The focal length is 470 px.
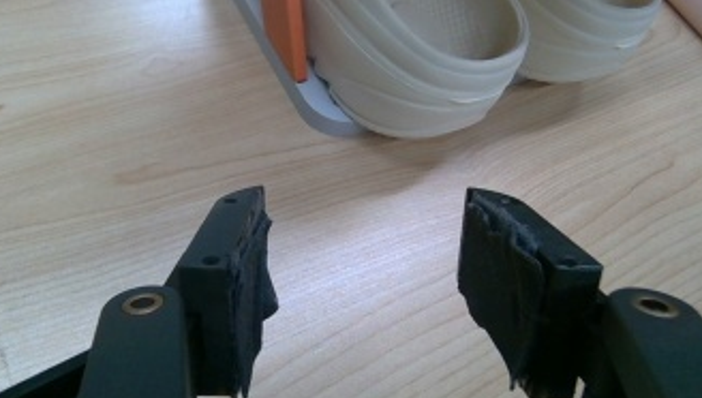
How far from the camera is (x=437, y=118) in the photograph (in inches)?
8.30

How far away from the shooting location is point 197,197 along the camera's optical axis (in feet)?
0.662

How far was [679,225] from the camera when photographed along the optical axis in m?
0.276

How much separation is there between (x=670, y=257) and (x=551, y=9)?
0.485 ft

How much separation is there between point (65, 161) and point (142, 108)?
43 mm

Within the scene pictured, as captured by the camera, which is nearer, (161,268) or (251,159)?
(161,268)

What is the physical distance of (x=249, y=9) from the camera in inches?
10.00

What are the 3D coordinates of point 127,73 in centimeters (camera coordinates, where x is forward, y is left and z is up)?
(22.4, 11.0, 6.2)

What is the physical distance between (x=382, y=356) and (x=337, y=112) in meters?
0.118

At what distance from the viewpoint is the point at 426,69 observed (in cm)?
19.5

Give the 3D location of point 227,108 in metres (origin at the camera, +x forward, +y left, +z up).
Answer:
(0.230, 0.062, 0.045)

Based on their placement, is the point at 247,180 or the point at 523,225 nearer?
the point at 523,225

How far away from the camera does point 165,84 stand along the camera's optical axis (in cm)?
22.7

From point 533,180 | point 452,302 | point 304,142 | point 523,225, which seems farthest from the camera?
point 533,180

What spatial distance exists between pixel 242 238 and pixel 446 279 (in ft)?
0.488

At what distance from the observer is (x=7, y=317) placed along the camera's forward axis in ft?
0.518

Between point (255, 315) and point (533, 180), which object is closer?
point (255, 315)

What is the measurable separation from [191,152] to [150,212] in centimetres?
3.5

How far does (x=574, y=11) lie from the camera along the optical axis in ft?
0.801

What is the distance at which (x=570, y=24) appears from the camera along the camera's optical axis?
0.248 metres

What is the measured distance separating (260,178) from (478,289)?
0.444ft

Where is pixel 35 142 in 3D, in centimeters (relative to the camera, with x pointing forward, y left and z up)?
(19.3, 13.8, 2.5)

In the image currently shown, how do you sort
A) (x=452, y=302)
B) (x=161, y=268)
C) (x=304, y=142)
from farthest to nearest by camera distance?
(x=304, y=142)
(x=452, y=302)
(x=161, y=268)
